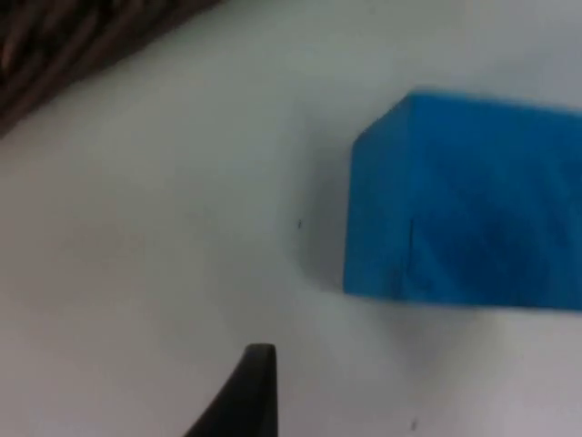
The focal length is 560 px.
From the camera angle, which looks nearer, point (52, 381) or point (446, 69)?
point (52, 381)

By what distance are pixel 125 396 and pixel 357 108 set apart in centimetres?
11.5

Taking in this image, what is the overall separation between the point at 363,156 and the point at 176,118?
59 mm

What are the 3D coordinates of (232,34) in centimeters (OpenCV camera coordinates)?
(-2.0, -6.2, 17.9)

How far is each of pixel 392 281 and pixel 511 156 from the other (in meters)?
0.043

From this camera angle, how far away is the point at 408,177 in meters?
0.135

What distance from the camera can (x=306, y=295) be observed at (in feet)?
0.581

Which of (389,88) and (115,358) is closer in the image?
(115,358)

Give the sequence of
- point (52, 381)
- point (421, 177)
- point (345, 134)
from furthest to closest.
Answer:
point (345, 134)
point (52, 381)
point (421, 177)

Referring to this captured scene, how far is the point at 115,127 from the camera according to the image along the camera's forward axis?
171 millimetres

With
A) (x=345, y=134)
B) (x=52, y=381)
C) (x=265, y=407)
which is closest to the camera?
(x=265, y=407)

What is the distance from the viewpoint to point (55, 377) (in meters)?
0.163

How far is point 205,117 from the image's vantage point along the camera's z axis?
17.6 centimetres

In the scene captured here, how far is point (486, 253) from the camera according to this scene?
136 millimetres

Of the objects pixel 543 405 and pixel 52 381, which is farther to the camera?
pixel 543 405

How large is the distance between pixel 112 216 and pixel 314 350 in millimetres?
75

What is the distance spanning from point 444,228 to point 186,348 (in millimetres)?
85

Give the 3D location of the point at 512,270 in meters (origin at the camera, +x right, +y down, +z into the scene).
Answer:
(0.053, 0.010, 0.137)

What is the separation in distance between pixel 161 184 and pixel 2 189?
4.5cm

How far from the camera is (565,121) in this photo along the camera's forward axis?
144 millimetres

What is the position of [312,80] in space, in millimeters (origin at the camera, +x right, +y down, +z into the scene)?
(6, -48, 183)

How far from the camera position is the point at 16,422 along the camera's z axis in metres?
0.160

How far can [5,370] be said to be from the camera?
0.160 meters
